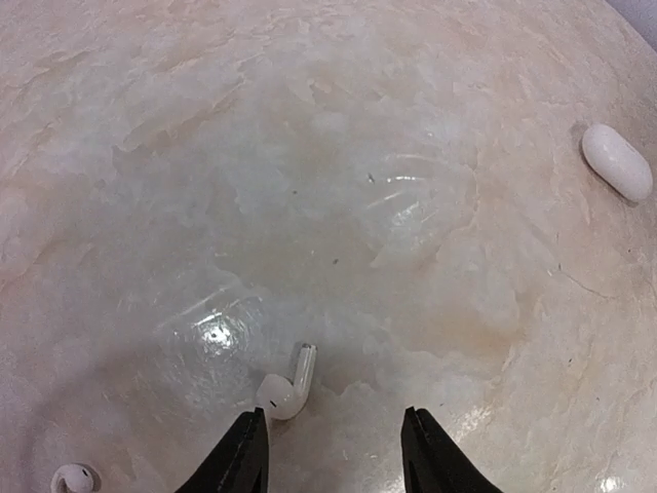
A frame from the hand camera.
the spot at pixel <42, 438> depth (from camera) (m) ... 0.110
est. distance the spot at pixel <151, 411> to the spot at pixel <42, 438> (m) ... 0.061
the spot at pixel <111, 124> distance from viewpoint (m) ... 0.162
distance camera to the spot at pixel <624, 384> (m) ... 0.153
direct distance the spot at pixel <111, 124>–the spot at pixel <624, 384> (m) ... 0.325
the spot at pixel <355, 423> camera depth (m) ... 0.134
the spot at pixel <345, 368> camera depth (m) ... 0.141
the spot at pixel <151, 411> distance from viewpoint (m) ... 0.124
